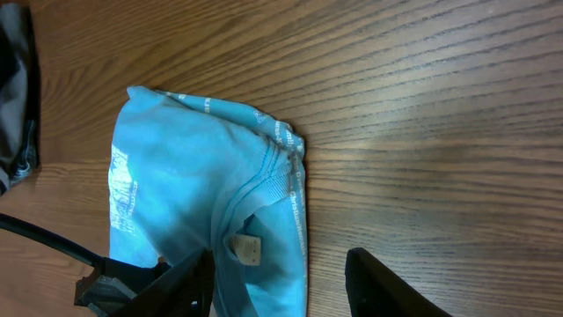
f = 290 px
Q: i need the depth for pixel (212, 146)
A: That's 239 millimeters.
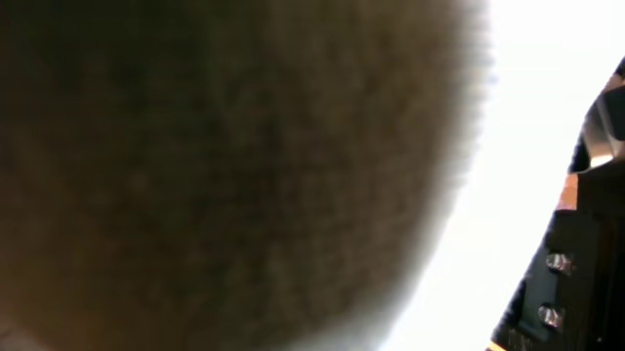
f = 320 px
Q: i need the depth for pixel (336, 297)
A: That's 63 millimeters.
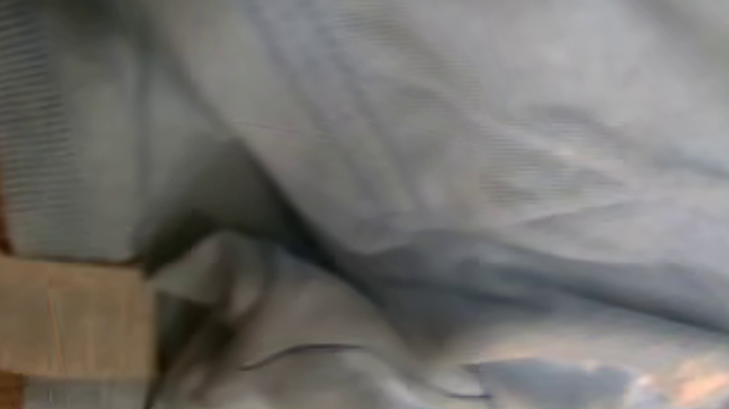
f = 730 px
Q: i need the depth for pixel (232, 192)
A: That's 152 millimeters.
